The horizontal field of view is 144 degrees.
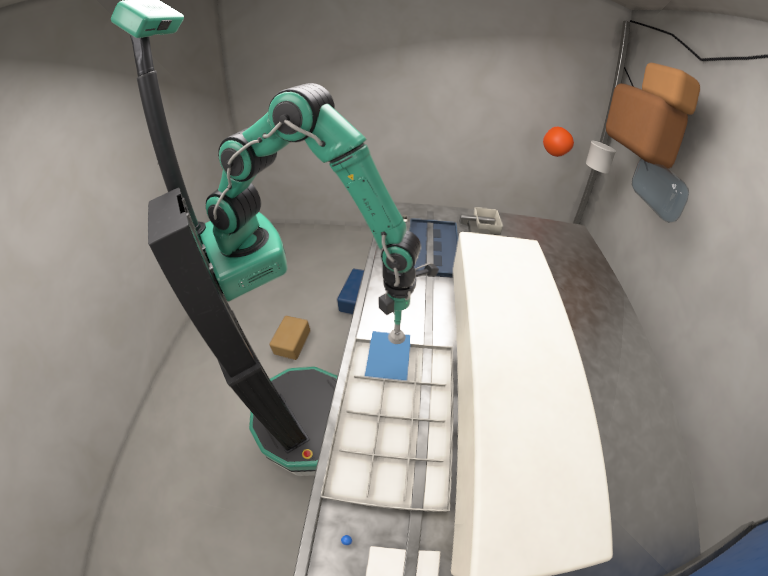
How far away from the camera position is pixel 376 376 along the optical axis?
2.713 feet

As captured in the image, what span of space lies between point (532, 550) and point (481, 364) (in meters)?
0.41

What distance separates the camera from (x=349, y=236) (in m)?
2.84

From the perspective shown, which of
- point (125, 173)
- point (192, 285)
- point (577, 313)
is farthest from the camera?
point (125, 173)

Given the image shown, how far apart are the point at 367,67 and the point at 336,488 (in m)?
2.52

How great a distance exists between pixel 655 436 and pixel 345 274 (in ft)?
7.41

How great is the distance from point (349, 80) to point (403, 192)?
3.616 feet

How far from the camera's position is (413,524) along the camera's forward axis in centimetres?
54.8

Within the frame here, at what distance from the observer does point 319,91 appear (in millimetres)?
419

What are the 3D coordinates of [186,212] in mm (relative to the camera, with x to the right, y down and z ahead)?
(-441, -168, 570)

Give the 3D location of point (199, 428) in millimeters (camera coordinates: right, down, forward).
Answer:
(-1107, 843, 1469)

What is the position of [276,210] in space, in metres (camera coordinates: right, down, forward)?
(-1.104, -0.796, 2.942)

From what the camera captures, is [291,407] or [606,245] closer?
[291,407]

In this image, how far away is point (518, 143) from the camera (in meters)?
2.17

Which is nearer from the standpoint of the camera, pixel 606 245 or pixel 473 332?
pixel 473 332

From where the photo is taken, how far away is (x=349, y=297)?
2074mm

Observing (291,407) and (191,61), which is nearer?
(291,407)

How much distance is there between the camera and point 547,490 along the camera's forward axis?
0.43 metres

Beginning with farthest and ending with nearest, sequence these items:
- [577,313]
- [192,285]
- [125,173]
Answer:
[125,173] → [577,313] → [192,285]

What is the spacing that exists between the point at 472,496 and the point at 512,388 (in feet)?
0.81

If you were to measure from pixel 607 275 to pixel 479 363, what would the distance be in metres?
1.03

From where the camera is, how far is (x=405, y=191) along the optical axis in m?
2.65

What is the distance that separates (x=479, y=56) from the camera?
1740mm
